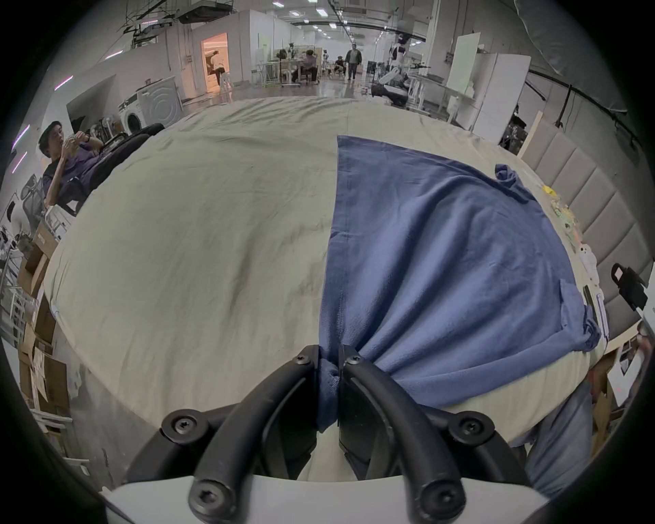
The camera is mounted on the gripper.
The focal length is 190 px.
Where along the depth axis is the spot at pixel [188, 241], counting from the camera?
A. 3.6 centimetres B. 20.4 centimetres C. 11.5 centimetres D. 6.5 centimetres
B
What's the camera's distance to the spot at pixel [273, 390]?
A. 9.7 centimetres B. 4.2 centimetres C. 2.8 centimetres D. 6.4 centimetres
D
Which is the closer of the two, the spot at pixel [286, 348] or the spot at pixel [423, 179]?
A. the spot at pixel [423, 179] B. the spot at pixel [286, 348]
B
The spot at pixel [261, 177] and the spot at pixel [273, 384]: which one is nearer to the camera?
A. the spot at pixel [273, 384] B. the spot at pixel [261, 177]
A
Can you tell how far the spot at pixel [397, 281] is from the camera?
A. 18.1 centimetres B. 33.1 centimetres C. 60.6 centimetres D. 110.9 centimetres
A
